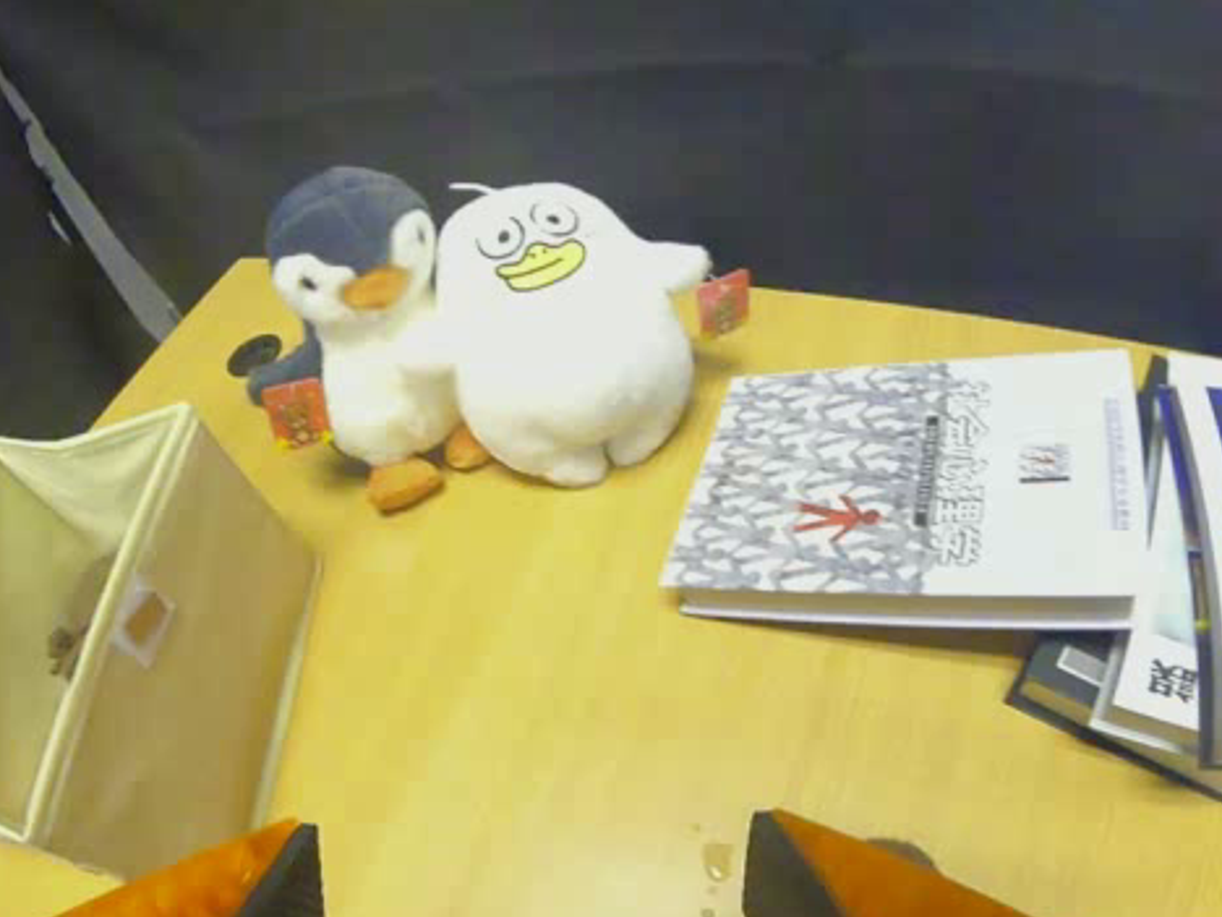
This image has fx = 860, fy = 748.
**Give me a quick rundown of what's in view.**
Two plush toys, a penguin and a white duck-like one, sit together on a light wooden table. There's a beige fabric bin on the left and a group of books on the right. Dark fabric hangs behind the table.

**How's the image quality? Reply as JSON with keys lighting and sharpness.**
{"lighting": "bright on the table, dark background", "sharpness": "a bit soft, with compression artifacts"}

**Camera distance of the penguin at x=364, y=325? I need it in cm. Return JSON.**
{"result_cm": 48.5}

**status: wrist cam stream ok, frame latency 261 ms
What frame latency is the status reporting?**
The reported frame latency is 261 ms.

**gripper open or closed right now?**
Open

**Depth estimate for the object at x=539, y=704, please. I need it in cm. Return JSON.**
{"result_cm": 45.9}

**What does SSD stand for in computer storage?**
Solid-state drive

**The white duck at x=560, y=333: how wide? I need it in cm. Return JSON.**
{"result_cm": 15.6}

